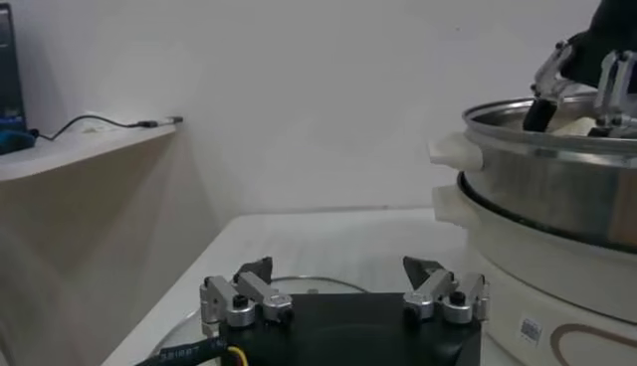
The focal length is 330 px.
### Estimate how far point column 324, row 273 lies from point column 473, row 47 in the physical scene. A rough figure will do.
18 inches.

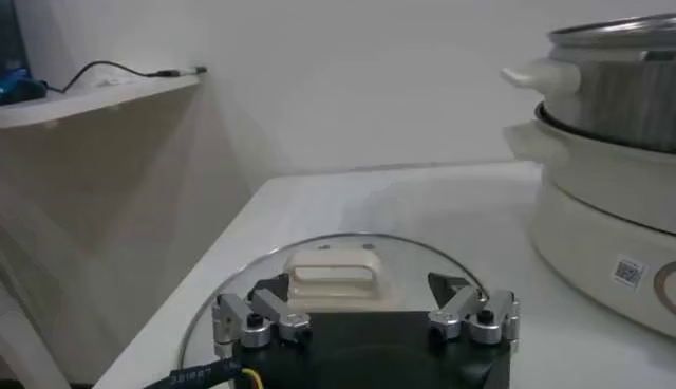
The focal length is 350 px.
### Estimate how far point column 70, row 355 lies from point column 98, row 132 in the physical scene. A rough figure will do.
31 inches.

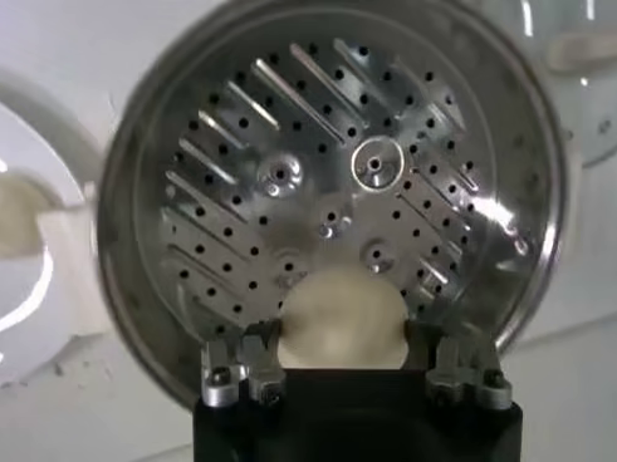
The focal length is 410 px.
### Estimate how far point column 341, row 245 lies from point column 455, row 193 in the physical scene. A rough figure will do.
4 inches.

